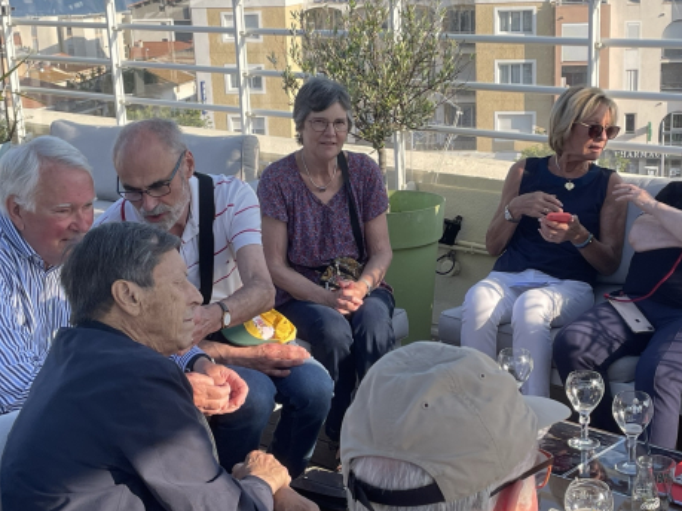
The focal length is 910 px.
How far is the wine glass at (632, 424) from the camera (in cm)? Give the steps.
Edges: (632, 389), (632, 475)
Actual size ~ 21.1 cm
Size in pixels = 475 - 389 = 86 px
Depth = focal length * actual size / size in pixels = 910 * 21.1 / 86 = 223.3 cm
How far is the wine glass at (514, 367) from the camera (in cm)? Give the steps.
Edges: (502, 349), (527, 379)
Actual size ~ 11.1 cm
Size in pixels = sqrt((527 - 502)**2 + (379 - 349)**2) = 39 px
Depth = focal length * actual size / size in pixels = 910 * 11.1 / 39 = 259.0 cm
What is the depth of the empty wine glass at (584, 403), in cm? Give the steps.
Edges: (584, 370), (584, 450)
Actual size ~ 21.0 cm
Size in pixels = 450 - 370 = 80 px
Depth = focal length * actual size / size in pixels = 910 * 21.0 / 80 = 238.9 cm
